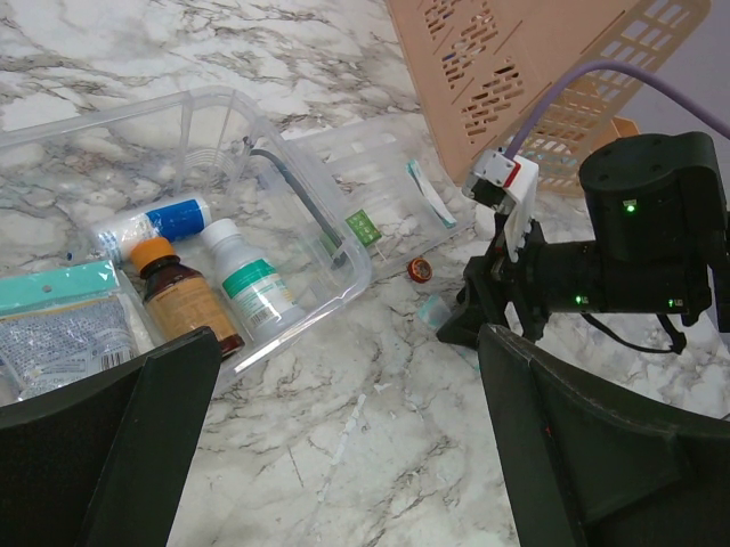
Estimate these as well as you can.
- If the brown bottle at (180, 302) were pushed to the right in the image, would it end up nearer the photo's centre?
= yes
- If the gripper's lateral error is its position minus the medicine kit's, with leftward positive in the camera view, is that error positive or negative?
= negative
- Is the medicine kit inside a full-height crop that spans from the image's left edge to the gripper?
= yes
